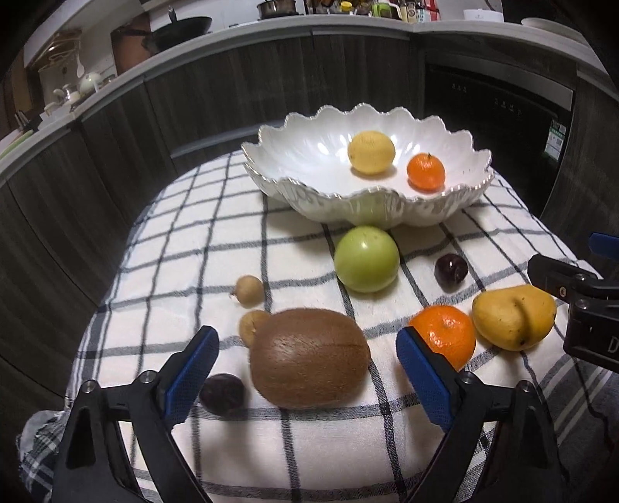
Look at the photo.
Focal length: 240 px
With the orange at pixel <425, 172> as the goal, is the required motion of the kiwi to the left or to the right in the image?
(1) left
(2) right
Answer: (2)
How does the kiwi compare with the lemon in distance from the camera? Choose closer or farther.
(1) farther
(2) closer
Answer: (2)
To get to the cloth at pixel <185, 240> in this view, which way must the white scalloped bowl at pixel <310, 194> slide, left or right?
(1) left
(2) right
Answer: (1)
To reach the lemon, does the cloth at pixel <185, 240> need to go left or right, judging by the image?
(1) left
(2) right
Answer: (2)
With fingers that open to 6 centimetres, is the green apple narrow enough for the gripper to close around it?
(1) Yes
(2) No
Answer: (1)
